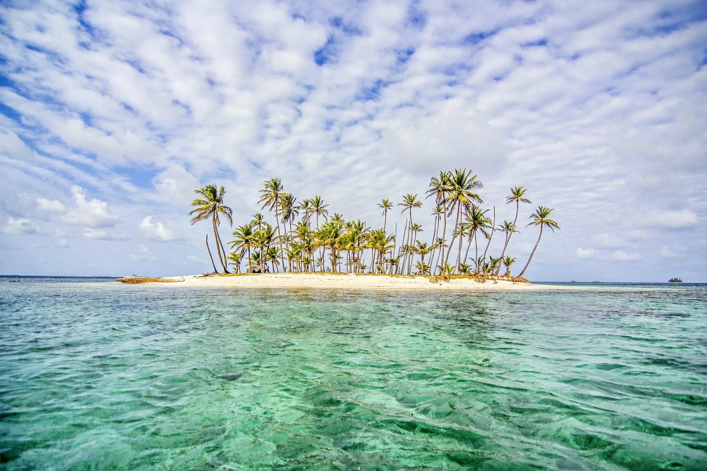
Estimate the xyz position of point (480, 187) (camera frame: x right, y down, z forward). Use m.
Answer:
(20.36, -7.78, 50.38)

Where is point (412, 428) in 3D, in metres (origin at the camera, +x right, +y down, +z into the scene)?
(0.79, 2.60, 4.21)

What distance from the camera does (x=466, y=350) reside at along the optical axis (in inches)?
348

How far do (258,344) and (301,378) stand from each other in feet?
11.6

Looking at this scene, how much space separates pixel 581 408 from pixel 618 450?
1.35m

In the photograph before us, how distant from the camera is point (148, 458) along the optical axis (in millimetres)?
3521

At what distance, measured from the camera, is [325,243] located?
64312 millimetres

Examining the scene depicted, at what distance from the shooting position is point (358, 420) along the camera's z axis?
4465mm

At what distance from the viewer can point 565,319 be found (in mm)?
15727

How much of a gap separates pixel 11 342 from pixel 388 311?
15191 mm

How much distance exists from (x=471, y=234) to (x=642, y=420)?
5748 cm

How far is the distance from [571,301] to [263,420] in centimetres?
3243

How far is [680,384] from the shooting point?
601 centimetres

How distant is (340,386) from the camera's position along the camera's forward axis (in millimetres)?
5898

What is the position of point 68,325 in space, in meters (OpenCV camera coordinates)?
(-11.35, 3.58, 12.45)

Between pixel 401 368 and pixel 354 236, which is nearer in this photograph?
pixel 401 368

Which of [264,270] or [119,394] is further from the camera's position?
[264,270]

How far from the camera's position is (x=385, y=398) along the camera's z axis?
17.5ft

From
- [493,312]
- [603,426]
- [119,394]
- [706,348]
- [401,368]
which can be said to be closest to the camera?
[603,426]

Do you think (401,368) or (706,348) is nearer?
(401,368)

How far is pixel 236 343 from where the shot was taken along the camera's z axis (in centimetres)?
946

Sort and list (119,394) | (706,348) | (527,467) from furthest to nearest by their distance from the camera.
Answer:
(706,348), (119,394), (527,467)

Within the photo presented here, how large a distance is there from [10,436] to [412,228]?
7264 centimetres
